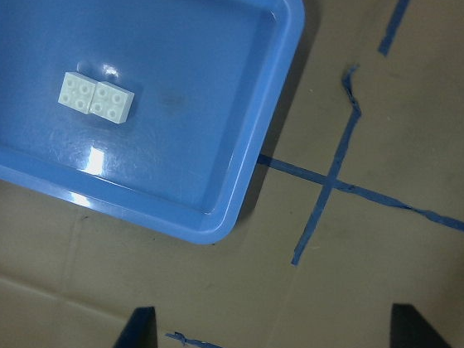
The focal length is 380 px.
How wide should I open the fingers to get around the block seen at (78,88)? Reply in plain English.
Best guess: 33 mm.
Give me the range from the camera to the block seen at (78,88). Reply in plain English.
Depth: 378 mm.
